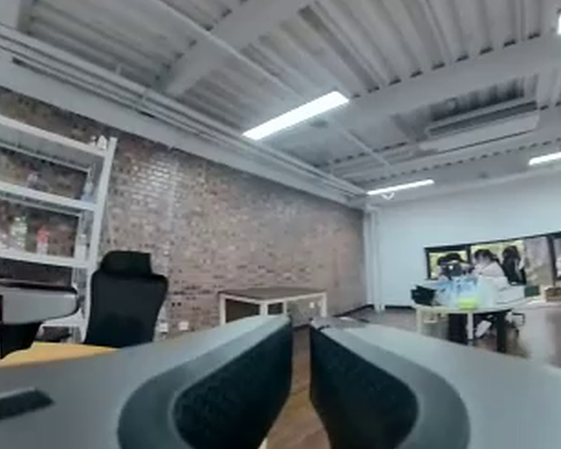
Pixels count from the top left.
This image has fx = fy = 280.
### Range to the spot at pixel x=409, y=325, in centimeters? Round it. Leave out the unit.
415

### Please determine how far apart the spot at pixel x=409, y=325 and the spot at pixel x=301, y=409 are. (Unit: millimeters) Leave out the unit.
2956

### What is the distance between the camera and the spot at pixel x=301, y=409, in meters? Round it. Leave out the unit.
1.89

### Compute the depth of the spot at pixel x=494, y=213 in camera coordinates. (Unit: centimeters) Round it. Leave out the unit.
417

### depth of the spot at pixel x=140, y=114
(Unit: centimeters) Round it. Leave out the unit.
263

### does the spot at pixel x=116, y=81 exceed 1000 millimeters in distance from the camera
Yes.

